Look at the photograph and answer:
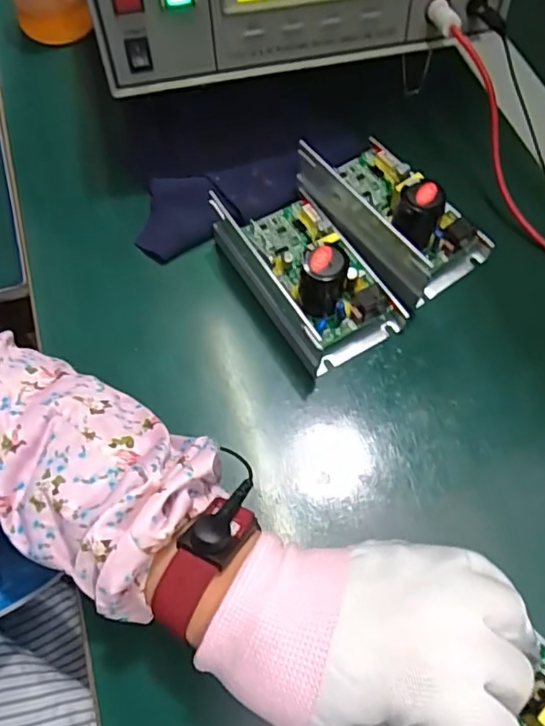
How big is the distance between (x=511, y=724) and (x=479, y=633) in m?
0.033

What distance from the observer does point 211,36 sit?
37.1 cm

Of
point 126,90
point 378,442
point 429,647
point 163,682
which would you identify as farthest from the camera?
point 126,90

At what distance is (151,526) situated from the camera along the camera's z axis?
0.232m

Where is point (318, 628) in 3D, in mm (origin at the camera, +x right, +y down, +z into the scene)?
(18, 101, 217)

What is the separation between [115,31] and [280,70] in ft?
0.363

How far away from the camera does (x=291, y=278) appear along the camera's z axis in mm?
394

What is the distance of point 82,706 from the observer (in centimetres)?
35.9

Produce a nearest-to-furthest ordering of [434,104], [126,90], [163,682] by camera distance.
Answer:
[163,682]
[126,90]
[434,104]

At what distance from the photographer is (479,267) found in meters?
0.411

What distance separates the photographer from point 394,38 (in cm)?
41.0

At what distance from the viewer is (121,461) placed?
26.7cm

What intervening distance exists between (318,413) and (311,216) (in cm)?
14.2

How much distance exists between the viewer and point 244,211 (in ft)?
1.369

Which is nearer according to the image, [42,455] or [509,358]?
[42,455]

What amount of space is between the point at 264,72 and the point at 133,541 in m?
0.325

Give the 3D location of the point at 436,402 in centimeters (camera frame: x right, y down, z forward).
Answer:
(10.4, 2.5, 36.3)

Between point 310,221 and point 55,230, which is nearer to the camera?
point 310,221

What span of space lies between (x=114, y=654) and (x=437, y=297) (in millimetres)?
296

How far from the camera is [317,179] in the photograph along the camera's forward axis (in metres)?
0.428

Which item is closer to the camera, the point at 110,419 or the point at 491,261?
the point at 110,419

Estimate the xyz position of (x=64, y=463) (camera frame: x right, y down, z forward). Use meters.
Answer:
(-0.094, 0.045, 0.259)

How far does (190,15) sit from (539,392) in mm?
323
